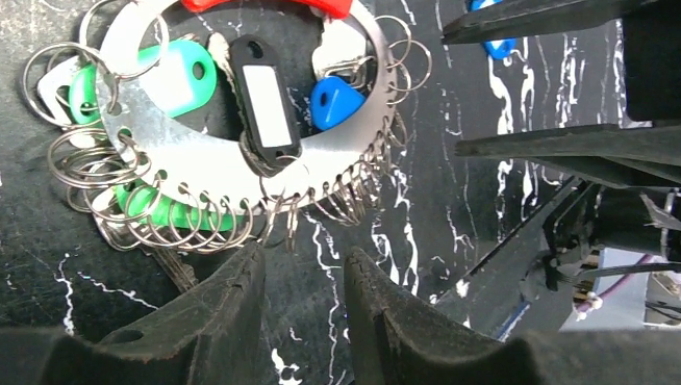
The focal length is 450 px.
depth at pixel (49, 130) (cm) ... 11.9
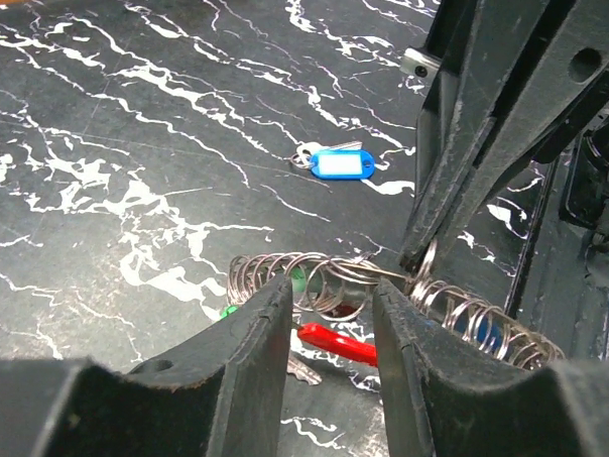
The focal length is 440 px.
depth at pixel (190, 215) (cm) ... 27.9
